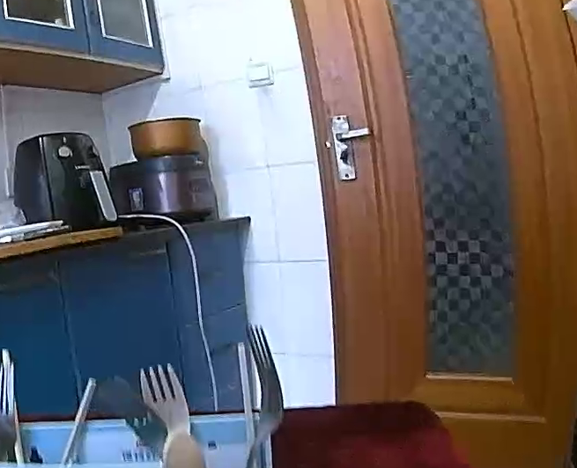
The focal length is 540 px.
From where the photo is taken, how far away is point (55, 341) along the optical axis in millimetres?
998

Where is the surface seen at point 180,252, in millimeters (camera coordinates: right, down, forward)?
(-288, 50, 1425)

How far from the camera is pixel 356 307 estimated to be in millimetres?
1530

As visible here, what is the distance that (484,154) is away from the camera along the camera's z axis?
140.3 cm

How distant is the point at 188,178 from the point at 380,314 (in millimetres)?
676

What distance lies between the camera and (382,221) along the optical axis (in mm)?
1489

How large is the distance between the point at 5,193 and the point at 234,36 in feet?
2.879

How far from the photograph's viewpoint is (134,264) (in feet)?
4.106

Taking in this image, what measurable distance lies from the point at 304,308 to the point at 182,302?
431 mm

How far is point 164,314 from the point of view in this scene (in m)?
1.344

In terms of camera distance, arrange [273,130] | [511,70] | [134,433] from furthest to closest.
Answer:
[273,130] > [511,70] > [134,433]

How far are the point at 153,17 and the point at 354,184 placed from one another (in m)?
0.914

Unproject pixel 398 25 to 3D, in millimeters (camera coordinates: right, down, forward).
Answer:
(336, -589, 1431)

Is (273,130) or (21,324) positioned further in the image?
(273,130)

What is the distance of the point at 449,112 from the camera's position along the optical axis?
142.0cm

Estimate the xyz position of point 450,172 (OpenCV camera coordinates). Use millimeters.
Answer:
(447, -180, 1434)

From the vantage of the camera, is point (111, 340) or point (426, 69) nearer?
point (111, 340)

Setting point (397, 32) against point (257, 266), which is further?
point (257, 266)

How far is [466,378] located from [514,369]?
0.148m

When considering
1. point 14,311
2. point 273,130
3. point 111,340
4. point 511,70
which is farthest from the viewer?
point 273,130

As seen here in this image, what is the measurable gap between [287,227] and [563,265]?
836mm

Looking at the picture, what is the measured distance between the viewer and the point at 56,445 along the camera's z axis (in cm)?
30.7

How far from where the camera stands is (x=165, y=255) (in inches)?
53.61
